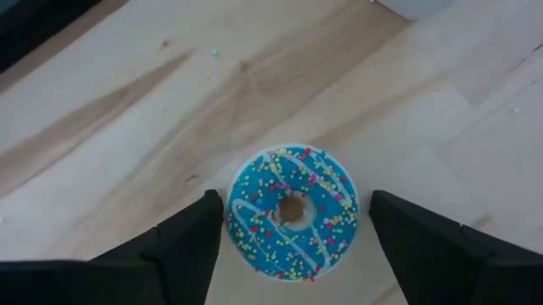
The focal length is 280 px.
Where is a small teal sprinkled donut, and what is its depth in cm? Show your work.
Position in the image: (293, 198)
Endpoints: (271, 276), (314, 147)
Apparent span = sqrt((314 - 271)**2 + (276 - 147)**2) = 136 px
Actual span ~ 4.6 cm
Depth = focal length * actual span / apparent span = 280 * 4.6 / 136 = 9.5 cm
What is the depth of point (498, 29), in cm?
11.1
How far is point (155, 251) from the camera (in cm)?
6.2
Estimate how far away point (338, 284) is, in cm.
10.7
